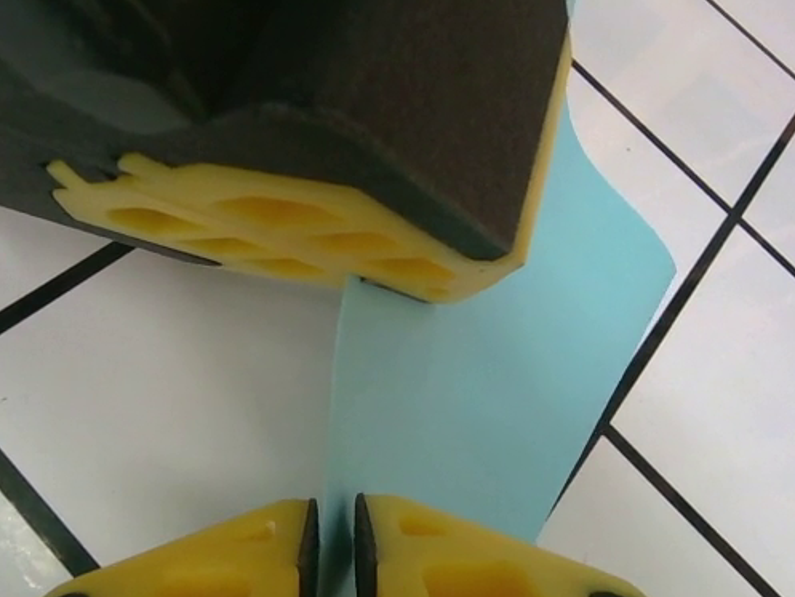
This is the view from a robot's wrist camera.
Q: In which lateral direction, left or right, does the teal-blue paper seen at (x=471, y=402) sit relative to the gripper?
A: Right
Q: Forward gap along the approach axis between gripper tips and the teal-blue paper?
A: 36 millimetres
